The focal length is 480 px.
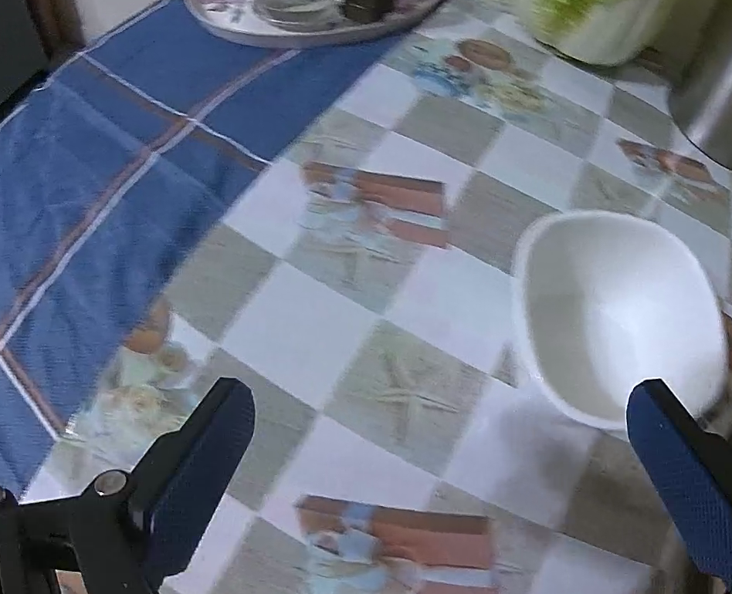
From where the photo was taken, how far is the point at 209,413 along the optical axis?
9.6 cm

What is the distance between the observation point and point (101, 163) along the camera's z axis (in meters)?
0.300

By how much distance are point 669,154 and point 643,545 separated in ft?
0.988

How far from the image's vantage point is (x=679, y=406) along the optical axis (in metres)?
0.086

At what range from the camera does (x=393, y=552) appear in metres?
0.200

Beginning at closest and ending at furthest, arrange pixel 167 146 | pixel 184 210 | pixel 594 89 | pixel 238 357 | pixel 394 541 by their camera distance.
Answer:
pixel 394 541
pixel 238 357
pixel 184 210
pixel 167 146
pixel 594 89

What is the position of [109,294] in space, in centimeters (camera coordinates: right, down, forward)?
(-15.6, 0.2, 25.7)

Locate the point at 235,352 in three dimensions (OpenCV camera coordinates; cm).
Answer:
(-6.9, 3.0, 24.4)

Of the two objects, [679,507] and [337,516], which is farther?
[337,516]

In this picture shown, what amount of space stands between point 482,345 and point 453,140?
0.493 ft

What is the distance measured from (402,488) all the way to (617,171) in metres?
0.265

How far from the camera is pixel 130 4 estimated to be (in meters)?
0.816

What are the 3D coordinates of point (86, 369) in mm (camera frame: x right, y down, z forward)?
(-161, 44, 236)

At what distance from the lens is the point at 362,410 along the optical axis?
23.2 centimetres

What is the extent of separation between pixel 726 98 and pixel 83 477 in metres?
0.521

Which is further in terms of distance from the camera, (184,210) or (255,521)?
(184,210)

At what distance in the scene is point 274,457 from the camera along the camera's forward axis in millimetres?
220

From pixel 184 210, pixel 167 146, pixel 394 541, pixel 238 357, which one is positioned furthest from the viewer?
pixel 167 146

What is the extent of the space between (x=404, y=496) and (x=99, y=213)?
25.6 centimetres

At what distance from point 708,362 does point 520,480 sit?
4.31 inches

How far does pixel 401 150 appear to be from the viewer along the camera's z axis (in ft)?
1.006

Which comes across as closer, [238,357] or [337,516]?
[337,516]

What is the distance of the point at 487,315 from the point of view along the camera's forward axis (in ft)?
0.835
